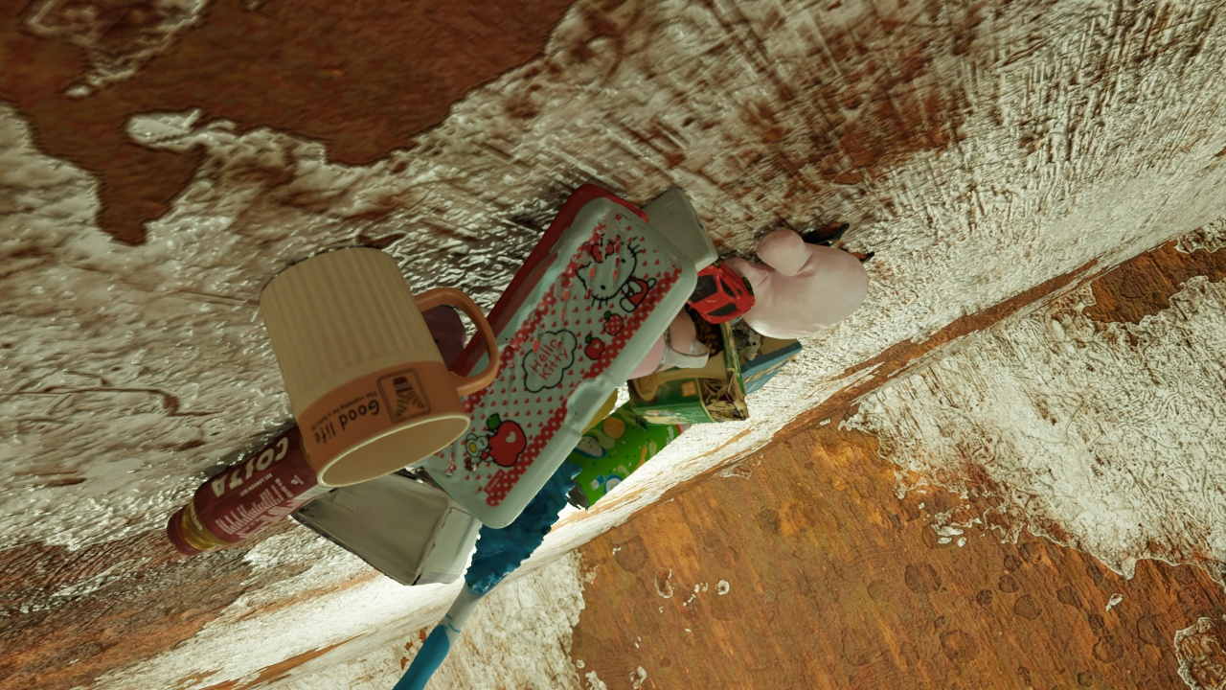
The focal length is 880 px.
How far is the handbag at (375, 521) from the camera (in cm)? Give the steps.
Edges: (322, 494), (458, 578)
Actual size ≈ 14.7 cm
Size in pixels = sqrt((458 - 322)^2 + (578 - 494)^2) = 160 px
Depth = focal length * actual size / size in pixels = 880 * 14.7 / 160 = 80.8 cm
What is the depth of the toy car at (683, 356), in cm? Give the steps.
Edges: (638, 366), (736, 355)
Actual size ≈ 10.5 cm
Size in pixels = sqrt((736 - 638)^2 + (366 - 355)^2) = 99 px
Depth = focal length * actual size / size in pixels = 880 * 10.5 / 99 = 93.3 cm
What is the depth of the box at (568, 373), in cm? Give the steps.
Edges: (676, 189), (449, 495)
Actual size ≈ 23.2 cm
Size in pixels = sqrt((676 - 449)^2 + (495 - 189)^2) = 381 px
Depth = focal length * actual size / size in pixels = 880 * 23.2 / 381 = 53.6 cm
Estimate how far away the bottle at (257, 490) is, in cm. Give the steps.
Edges: (171, 542), (308, 460)
Actual size ≈ 12.5 cm
Size in pixels = sqrt((308 - 171)^2 + (542 - 460)^2) = 160 px
Depth = focal length * actual size / size in pixels = 880 * 12.5 / 160 = 68.8 cm
